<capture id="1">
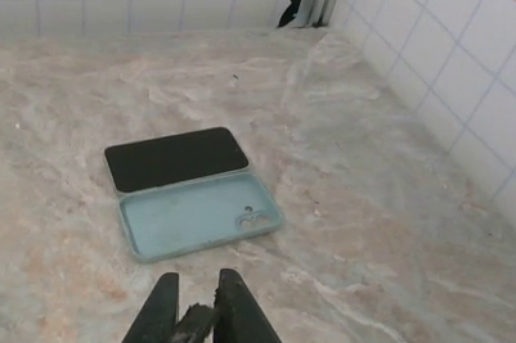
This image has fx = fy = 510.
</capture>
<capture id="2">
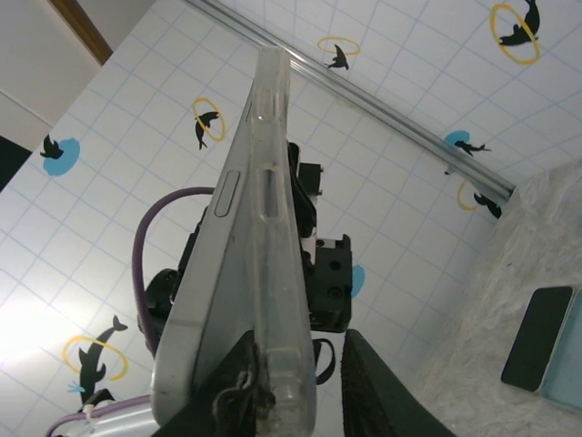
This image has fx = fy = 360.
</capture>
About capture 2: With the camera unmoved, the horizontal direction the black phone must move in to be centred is left.
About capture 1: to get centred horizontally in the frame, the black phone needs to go right.
